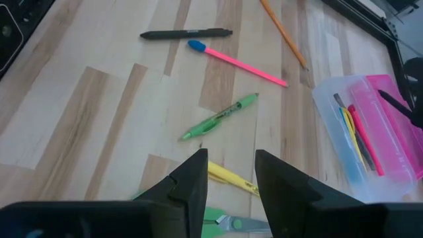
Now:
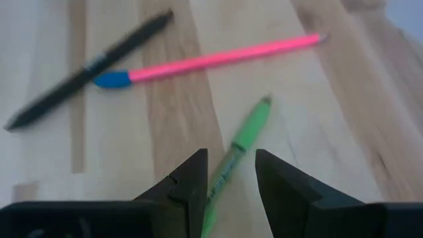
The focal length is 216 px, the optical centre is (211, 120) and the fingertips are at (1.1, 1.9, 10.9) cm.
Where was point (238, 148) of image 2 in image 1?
[238, 104]
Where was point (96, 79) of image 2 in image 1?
[190, 40]
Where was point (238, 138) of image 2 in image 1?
[240, 101]
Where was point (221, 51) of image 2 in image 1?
[245, 63]
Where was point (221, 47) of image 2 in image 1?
[246, 62]
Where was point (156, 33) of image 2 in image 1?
[220, 37]
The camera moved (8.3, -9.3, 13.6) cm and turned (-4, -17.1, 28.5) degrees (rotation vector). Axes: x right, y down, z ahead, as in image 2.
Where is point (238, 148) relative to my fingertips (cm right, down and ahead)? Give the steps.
In image 1: (238, 104)
Lens distortion: small
Without the rotation = (238, 104) rotated by (4, 17.1, -28.5) degrees = (290, 59)
Parallax in y = 59 - 148 = -89 px
Pixels from centre = 59 - 120 = -61 px
Depth = (focal length * move down - pixels from centre * move ahead) / parallax = (216 * (-9.3) - (-61) * 13.6) / (-89) = (-2008.8 - (-829.6)) / (-89) = -1179.2 / (-89) = 13.2 cm
Right of the camera = (x - centre x) * depth / focal length = (238 - 211) * 13.2 / 216 = 1.6 cm
Down from the camera = (y - centre y) * depth / focal length = (148 - 120) * 13.2 / 216 = 1.7 cm
Offset = (right, down, depth) - fingertips = (1.6, 1.7, 13.2) - (1.1, 1.9, 10.9) = (0.5, -0.2, 2.3) cm
Would closing now pinch that exact spot? no
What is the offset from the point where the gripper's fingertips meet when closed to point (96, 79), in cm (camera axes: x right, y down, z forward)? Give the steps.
In image 1: (190, 40)
Lens distortion: small
Without the rotation = (190, 40) rotated by (4, 17.1, -28.5) degrees = (212, 28)
Parallax in x = 212 - 96 = 116 px
Pixels from centre = 212 - 211 = 1 px
Depth = (focal length * move right - pixels from centre * move ahead) / parallax = (216 * 8.3 - 1 * 13.6) / 116 = (1792.8 - 13.6) / 116 = 1779.2 / 116 = 15.3 cm
Right of the camera ≈ -8.3 cm
Down from the camera ≈ -3.0 cm
Offset = (right, down, depth) - fingertips = (-8.3, -3.0, 15.3) - (1.1, 1.9, 10.9) = (-9.4, -4.9, 4.4) cm
Would closing now pinch that exact spot? no
